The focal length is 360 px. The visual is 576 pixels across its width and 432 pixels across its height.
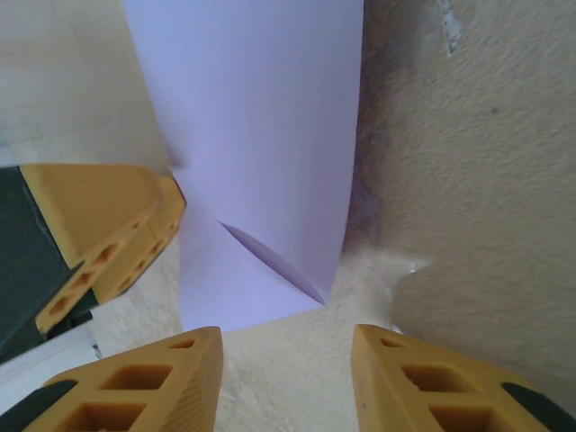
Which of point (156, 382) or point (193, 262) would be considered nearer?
point (156, 382)

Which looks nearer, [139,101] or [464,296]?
[464,296]

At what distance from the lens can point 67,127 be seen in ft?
0.807

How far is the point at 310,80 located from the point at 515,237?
0.055m

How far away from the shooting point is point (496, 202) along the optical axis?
0.219 ft

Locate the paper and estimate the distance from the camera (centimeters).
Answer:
[262,118], 10.1 centimeters

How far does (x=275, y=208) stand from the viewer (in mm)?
112

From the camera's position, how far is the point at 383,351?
0.247ft

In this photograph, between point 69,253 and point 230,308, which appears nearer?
point 69,253

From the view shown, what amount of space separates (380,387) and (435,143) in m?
0.050

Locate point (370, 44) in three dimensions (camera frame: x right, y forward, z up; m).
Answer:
(0.017, 0.073, 0.035)

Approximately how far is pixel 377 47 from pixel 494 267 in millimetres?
51

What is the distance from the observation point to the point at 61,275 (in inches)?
4.17

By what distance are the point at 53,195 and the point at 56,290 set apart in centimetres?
2.9

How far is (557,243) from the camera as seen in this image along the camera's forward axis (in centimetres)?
6.2

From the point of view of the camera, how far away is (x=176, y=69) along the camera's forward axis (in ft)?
0.397

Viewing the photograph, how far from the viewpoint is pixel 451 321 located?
0.083m

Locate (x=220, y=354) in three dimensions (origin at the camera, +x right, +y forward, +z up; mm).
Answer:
(-17, 91, -36)
